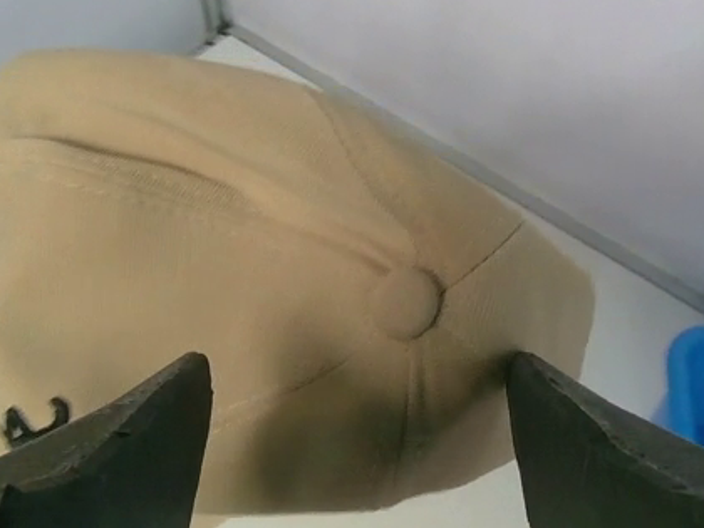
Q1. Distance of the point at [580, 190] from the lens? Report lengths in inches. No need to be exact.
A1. approx. 30 in

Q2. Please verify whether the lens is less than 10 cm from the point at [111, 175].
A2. no

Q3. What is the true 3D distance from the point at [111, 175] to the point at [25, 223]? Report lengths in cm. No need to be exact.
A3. approx. 3 cm

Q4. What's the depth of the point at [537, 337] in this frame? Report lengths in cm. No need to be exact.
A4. approx. 16 cm

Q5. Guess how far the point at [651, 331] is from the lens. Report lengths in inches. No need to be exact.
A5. approx. 27 in

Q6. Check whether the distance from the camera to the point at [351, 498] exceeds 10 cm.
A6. yes

